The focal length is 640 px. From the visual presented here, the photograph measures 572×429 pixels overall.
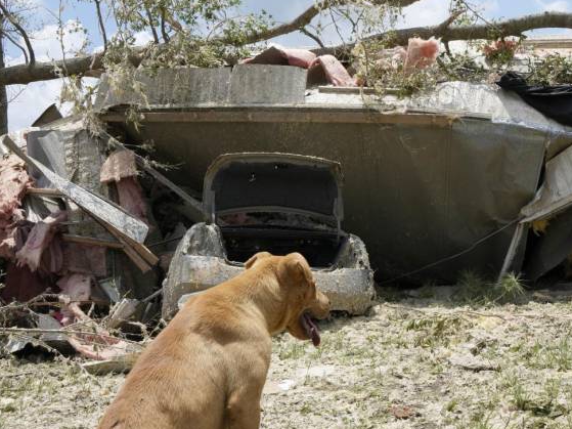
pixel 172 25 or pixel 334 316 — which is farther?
pixel 172 25

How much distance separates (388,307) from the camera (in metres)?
6.93

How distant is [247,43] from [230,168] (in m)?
3.57

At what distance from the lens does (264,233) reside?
7724 millimetres

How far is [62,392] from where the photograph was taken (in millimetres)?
5143

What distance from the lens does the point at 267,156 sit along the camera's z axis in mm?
7223

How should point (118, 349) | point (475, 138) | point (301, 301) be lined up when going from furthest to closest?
point (475, 138)
point (118, 349)
point (301, 301)

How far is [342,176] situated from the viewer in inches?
302

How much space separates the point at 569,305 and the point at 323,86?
4.12m

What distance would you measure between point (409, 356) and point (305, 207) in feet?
10.4

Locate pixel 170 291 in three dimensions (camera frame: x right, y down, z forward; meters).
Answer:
(-1.08, 0.73, 6.22)

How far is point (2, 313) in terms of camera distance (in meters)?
6.69

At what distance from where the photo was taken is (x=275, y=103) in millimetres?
8169

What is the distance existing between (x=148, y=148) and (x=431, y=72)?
12.5 ft

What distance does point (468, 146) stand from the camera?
25.5 feet

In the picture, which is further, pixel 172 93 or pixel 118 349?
pixel 172 93

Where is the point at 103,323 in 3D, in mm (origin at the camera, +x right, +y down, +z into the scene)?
(-1788, 1084, 6549)

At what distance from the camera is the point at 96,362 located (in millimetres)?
5518

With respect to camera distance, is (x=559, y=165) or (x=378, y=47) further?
(x=378, y=47)

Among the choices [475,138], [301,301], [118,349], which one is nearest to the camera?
[301,301]

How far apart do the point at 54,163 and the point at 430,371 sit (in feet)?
20.3

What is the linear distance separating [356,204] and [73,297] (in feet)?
12.1

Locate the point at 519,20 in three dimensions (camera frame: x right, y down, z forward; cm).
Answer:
(373, -309, 1017)
